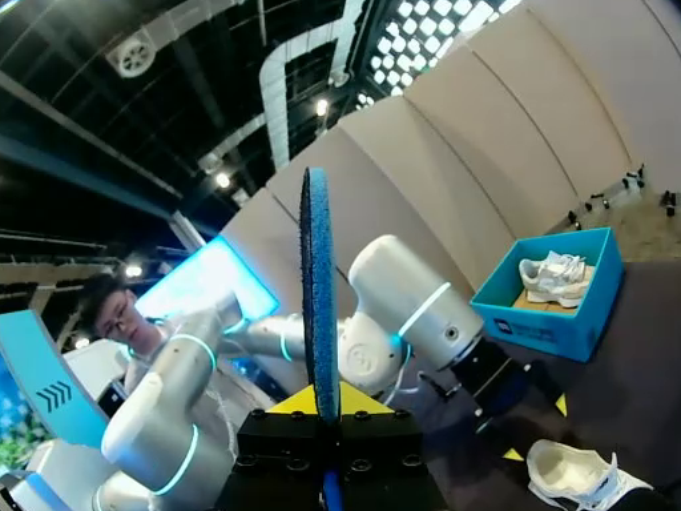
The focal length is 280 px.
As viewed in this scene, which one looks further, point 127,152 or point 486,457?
point 127,152

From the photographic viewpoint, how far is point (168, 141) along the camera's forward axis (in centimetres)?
423.5

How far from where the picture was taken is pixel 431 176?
6.500 feet

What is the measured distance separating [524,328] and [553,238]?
29.3cm

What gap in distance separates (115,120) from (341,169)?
12.288 ft

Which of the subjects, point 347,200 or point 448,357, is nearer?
point 448,357

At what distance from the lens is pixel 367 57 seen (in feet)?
16.671

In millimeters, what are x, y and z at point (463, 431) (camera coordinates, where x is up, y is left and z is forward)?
(-403, -294, 515)

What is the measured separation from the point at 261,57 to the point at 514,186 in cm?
445.6

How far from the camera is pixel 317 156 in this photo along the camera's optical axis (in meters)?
1.878

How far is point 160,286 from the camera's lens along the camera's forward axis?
1.498m

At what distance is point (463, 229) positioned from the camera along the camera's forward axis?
198.6 cm

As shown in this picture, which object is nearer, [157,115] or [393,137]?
[393,137]

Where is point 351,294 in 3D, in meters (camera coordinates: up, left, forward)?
(-0.278, -0.081, 1.977)

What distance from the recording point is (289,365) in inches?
78.60

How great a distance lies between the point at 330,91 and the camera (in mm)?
5931

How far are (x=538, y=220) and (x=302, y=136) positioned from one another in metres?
5.974
